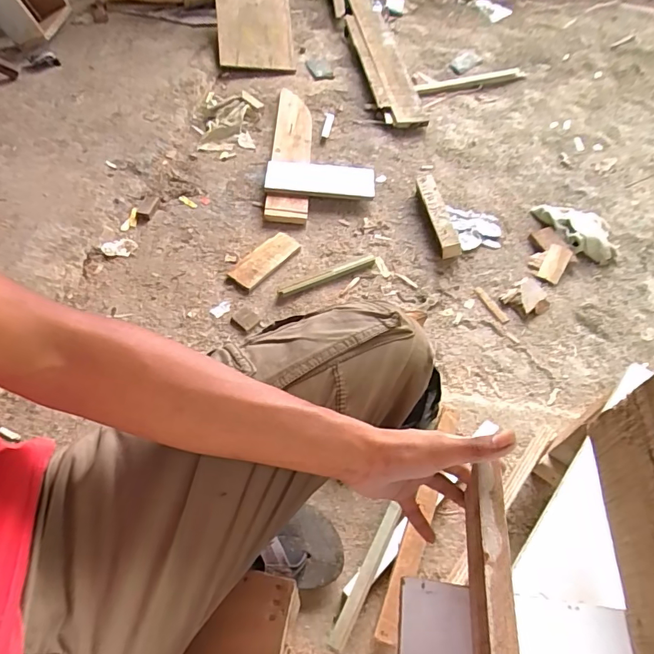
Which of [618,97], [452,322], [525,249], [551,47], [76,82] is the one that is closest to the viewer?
[452,322]

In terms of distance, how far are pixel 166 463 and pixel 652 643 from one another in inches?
16.25

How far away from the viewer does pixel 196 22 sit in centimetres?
149.6

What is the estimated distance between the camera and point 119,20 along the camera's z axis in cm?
151.9

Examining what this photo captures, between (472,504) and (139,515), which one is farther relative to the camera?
(472,504)

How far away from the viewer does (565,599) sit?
1.330 feet

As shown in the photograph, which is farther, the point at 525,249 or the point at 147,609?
the point at 525,249

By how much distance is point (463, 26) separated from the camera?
167.7cm

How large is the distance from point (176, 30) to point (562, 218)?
1.364 meters

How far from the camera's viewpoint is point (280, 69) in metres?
1.405

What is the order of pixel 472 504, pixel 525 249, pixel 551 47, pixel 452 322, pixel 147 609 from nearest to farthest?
pixel 147 609 < pixel 472 504 < pixel 452 322 < pixel 525 249 < pixel 551 47

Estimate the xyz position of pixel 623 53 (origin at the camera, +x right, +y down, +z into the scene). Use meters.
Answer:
(1.099, -1.014, 1.671)

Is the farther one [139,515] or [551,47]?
[551,47]

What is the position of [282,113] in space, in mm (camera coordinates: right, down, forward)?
(-125, -598, 1265)

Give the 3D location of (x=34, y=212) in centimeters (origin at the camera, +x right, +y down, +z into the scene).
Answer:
(-62.8, -24.7, 96.9)

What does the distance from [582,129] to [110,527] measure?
5.130 feet

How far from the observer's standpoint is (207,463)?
1.197 feet

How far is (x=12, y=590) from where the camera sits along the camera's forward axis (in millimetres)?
278

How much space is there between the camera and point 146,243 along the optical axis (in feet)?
3.252

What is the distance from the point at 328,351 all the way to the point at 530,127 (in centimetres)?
126.3

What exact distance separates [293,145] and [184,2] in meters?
0.807

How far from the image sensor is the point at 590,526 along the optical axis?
0.450 m

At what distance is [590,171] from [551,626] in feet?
3.956
